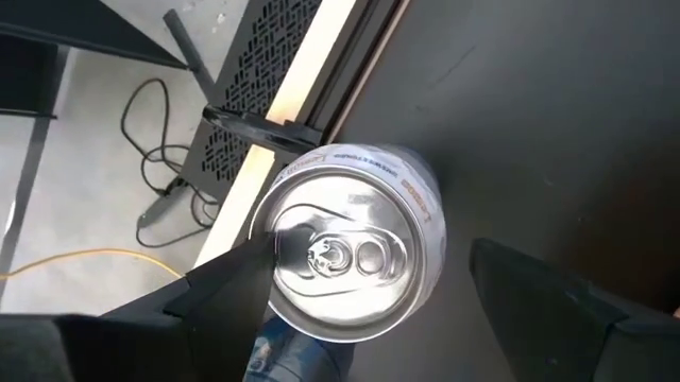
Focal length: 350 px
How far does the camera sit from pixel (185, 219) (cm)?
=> 120.2
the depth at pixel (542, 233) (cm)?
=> 20.0
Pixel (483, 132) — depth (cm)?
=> 19.7
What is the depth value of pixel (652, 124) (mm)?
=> 177
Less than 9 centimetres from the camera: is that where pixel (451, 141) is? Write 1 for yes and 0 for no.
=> 0
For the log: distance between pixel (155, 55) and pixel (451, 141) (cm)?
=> 108.9
